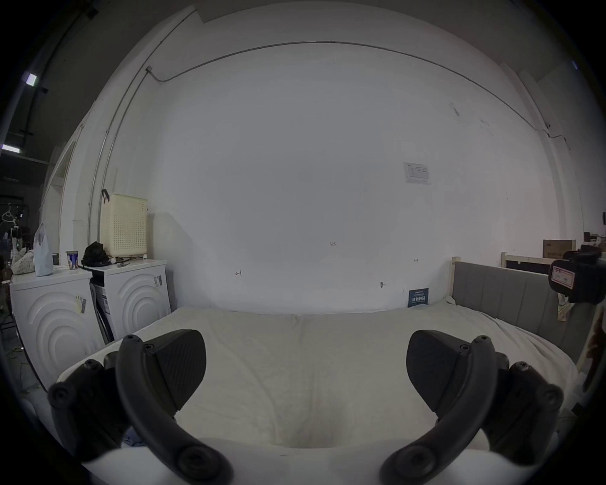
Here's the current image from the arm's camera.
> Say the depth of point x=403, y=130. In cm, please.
approximately 111.2cm
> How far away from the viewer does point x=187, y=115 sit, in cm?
approximately 121.8cm
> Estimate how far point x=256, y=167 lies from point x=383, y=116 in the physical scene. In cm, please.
approximately 109.2cm
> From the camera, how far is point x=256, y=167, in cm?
approximately 118.2cm
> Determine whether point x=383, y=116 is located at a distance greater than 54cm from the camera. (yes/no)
yes
